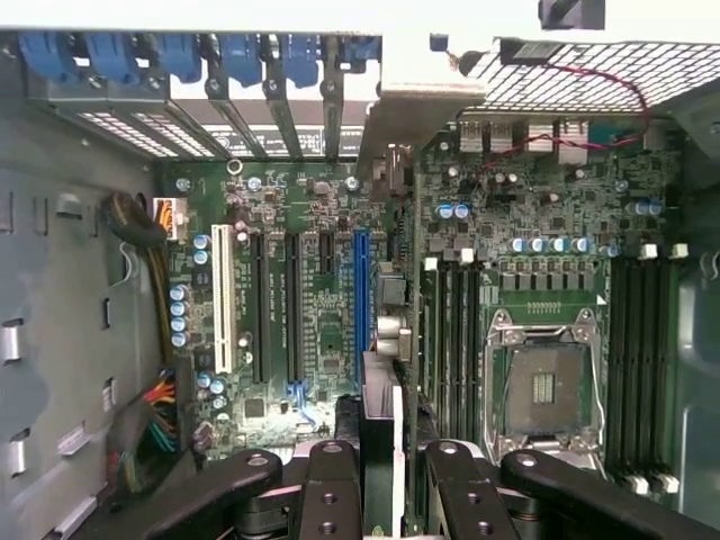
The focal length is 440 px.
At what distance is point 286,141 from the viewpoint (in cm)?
22.2

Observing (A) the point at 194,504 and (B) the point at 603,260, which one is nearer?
(A) the point at 194,504

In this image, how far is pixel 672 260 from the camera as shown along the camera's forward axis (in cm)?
27.0

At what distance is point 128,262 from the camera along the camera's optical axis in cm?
21.3

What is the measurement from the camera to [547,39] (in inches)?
4.76

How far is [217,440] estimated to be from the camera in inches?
10.62

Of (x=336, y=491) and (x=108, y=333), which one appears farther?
(x=108, y=333)

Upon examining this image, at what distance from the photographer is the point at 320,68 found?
155mm

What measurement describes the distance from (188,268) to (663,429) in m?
0.319

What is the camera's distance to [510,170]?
27.1 cm

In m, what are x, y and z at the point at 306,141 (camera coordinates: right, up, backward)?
(-0.026, 0.067, -0.222)

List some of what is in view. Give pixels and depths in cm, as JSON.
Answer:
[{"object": "motherboard", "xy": [326, 338], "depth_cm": 27.1}, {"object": "gpu", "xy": [379, 405], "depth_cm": 12.4}, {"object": "cpu socket", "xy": [546, 388], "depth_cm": 28.1}]

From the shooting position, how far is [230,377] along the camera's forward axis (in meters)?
0.267

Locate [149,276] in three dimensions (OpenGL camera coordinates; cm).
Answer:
(-12.1, -0.1, -25.4)

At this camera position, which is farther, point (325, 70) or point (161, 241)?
point (161, 241)

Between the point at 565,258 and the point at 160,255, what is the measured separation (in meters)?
0.245

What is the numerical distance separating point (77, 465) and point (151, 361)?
7.8 cm

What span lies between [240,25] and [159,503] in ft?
0.369
